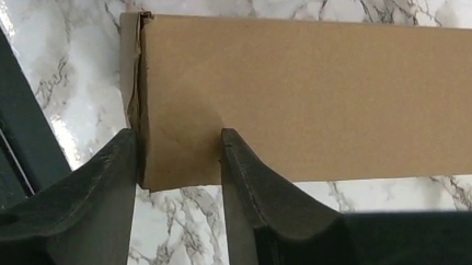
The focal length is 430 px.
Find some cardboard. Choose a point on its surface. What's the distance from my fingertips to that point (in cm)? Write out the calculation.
Where the fingertips would meet: at (178, 137), depth ≈ 14.9 cm
Cardboard: at (332, 100), depth ≈ 16.2 cm
Ahead = object depth - fingertip depth = 16.2 - 14.9 = 1.3 cm
Right of the fingertips ≈ 5.8 cm
Down from the fingertips ≈ -1.2 cm
Distance = sqrt(ahead^2 + right^2 + down^2) = sqrt(1.3^2 + 5.8^2 + (-1.2)^2) = 6.1 cm
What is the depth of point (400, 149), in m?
0.169
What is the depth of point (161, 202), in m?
0.356
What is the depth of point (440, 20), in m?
0.383
